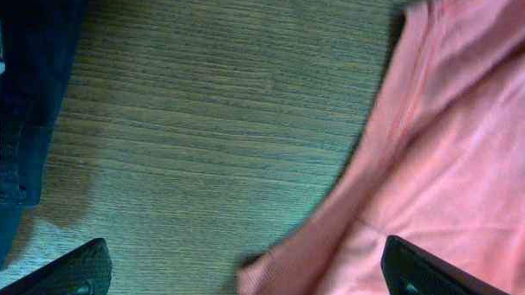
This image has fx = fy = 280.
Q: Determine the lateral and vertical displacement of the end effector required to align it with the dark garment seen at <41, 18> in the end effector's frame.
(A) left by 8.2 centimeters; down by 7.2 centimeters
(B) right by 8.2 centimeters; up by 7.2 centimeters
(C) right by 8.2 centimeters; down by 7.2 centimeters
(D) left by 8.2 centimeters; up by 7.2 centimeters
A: D
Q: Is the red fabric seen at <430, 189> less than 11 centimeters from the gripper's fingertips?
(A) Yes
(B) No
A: B
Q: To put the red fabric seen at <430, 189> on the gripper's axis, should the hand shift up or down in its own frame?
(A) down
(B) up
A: A
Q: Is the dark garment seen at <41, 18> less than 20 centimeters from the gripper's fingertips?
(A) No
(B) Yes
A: B
